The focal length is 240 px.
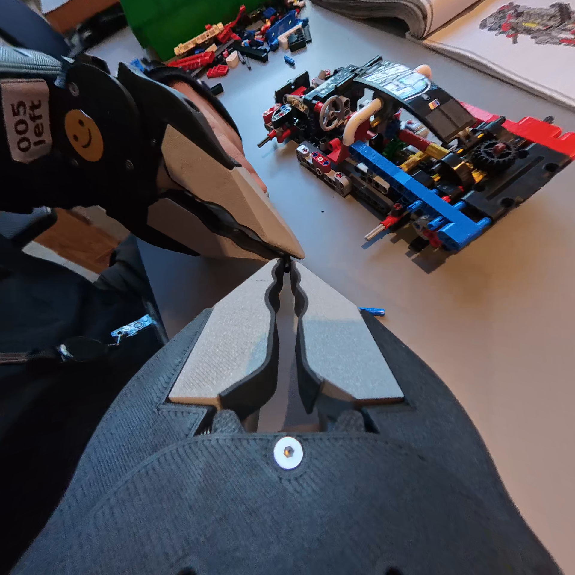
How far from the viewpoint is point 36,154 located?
13.3cm

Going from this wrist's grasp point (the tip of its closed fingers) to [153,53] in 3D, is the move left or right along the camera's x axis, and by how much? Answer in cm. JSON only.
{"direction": "left", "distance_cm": 23.6}

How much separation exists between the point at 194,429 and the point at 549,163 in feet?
0.691

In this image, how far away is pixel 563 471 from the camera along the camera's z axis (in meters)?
0.119

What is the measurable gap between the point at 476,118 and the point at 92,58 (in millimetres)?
228

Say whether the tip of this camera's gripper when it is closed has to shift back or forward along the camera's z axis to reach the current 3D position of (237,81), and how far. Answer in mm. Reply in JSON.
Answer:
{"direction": "forward", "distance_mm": 193}

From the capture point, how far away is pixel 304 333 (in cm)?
8.6

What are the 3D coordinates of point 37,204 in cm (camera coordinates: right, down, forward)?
(-23.2, -7.7, 22.4)

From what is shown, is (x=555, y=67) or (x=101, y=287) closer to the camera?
(x=555, y=67)

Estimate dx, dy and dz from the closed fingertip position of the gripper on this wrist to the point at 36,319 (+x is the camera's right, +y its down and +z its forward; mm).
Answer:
(-208, 41, 48)

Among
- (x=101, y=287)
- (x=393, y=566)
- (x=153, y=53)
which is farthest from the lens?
(x=153, y=53)

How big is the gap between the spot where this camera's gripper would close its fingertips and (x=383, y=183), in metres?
0.107

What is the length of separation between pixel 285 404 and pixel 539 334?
0.160 m

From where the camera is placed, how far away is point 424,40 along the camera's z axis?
27.3cm

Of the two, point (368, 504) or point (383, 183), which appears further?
point (383, 183)

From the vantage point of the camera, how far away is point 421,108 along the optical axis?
0.480ft

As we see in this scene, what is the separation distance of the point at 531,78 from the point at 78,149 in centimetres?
36.7

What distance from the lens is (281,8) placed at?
0.383 metres

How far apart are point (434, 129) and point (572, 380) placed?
0.525 feet

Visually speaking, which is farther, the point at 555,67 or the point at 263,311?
the point at 555,67

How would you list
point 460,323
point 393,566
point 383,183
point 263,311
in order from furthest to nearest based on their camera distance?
point 383,183 > point 460,323 > point 263,311 > point 393,566

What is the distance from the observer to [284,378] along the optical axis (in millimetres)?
168

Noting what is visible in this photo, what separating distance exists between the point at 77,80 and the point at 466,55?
13.26 inches

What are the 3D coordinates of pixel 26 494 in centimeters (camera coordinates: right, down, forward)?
(-17.3, 13.7, 16.0)

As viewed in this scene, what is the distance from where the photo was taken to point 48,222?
0.393 m

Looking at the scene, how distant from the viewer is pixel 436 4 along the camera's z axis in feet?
0.825

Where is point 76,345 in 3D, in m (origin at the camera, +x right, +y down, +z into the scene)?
(-0.177, 0.049, 0.203)
